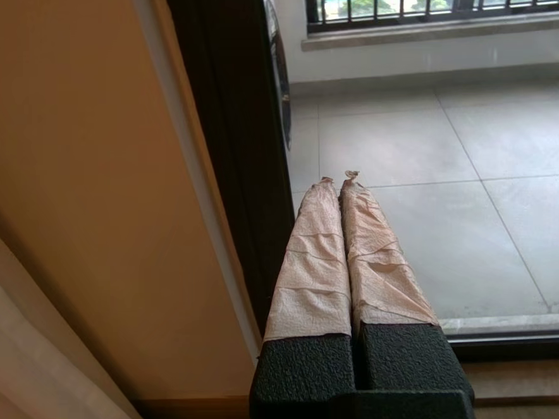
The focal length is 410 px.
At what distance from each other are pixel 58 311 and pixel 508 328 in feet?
3.260

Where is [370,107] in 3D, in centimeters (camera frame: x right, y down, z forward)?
(44.9, -50.7, 204.0)

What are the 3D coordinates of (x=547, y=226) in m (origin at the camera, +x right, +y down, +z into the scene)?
(0.865, 0.055, 1.291)

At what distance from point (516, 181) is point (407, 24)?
1.028 meters

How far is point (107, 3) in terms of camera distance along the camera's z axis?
39.1 centimetres

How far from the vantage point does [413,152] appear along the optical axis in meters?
1.703

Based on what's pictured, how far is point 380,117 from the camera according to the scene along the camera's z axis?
1.941 m

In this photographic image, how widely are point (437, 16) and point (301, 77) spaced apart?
2.429 ft

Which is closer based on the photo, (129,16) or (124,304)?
(129,16)

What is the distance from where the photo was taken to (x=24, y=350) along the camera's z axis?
58.3 centimetres

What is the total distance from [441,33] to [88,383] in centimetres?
205.9

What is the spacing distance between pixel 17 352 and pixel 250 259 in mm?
361

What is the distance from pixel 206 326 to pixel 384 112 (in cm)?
156.0

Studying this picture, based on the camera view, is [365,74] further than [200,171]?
Yes

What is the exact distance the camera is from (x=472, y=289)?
1.142 metres

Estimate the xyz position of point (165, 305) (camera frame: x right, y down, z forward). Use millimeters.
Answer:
(-185, 156, 681)

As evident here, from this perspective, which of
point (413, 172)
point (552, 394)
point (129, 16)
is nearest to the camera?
point (129, 16)

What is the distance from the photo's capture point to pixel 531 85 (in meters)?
2.014

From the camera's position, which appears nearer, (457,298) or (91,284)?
(91,284)

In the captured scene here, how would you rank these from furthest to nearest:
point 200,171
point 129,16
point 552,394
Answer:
point 552,394, point 200,171, point 129,16

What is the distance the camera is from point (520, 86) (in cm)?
201.4

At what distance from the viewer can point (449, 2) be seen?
2.018m

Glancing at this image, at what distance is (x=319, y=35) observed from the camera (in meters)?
2.093
